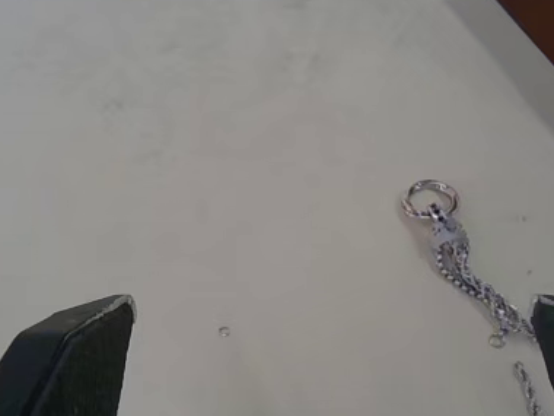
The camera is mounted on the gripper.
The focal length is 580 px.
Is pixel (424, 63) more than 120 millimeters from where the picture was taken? Yes
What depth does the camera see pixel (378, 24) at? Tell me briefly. Estimated at 269 millimeters.
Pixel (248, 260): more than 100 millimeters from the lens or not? Yes
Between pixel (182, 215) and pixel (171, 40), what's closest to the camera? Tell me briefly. Pixel (182, 215), it seems.
